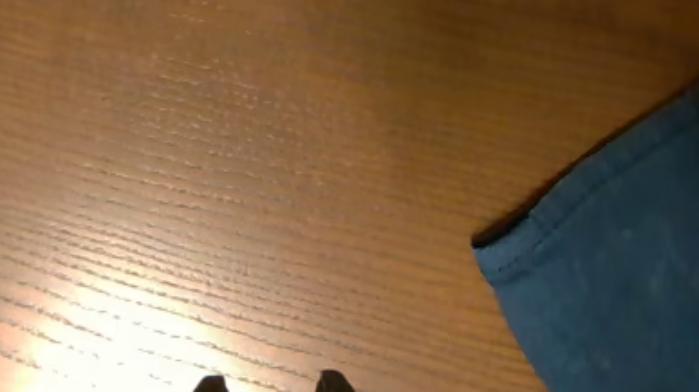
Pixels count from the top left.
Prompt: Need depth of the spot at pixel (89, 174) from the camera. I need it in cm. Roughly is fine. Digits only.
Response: 20

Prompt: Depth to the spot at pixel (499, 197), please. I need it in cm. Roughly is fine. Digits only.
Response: 22

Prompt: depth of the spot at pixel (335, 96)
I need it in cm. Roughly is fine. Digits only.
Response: 21

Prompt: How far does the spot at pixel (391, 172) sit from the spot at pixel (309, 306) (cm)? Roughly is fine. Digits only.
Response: 6

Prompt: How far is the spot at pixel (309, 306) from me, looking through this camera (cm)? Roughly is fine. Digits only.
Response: 22

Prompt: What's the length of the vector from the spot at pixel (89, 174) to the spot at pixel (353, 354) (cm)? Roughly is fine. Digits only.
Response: 12

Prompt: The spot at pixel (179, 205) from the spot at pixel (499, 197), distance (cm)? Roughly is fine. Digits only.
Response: 12

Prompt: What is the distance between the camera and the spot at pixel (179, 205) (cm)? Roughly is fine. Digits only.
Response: 21

